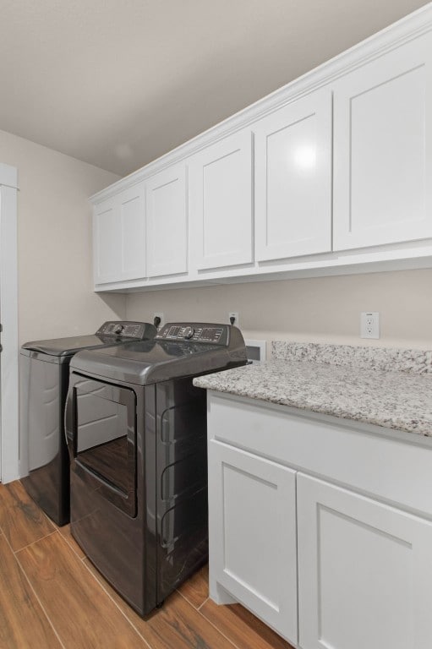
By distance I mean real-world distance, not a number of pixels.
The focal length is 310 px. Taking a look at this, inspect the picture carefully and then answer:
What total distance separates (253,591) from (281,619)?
0.12m

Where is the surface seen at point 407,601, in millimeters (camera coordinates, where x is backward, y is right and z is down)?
(-790, 482, 696)

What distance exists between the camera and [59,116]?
1962 mm

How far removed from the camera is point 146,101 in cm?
181

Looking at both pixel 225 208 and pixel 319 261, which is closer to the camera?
pixel 319 261

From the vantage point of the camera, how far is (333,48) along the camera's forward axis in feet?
4.73

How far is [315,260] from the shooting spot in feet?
4.35

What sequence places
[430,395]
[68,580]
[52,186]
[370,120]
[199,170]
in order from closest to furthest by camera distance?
[430,395]
[370,120]
[68,580]
[199,170]
[52,186]

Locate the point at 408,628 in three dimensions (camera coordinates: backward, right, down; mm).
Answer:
(-794, 487, 768)

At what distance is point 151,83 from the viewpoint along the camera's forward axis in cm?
166

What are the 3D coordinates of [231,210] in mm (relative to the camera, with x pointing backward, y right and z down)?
(-1578, 76, -571)

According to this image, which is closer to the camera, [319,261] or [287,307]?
[319,261]

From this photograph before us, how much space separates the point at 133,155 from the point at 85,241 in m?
0.78

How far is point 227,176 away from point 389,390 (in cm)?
122

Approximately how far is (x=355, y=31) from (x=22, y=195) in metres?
2.18

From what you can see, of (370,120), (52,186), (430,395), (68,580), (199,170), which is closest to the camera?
(430,395)

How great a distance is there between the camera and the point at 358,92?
3.84 feet

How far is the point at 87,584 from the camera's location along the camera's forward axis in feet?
4.41

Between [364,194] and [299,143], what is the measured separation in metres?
0.38

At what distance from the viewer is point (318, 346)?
162 centimetres

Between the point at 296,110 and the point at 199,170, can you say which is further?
the point at 199,170

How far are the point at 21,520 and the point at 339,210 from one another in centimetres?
227

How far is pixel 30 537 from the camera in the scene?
1.63 metres
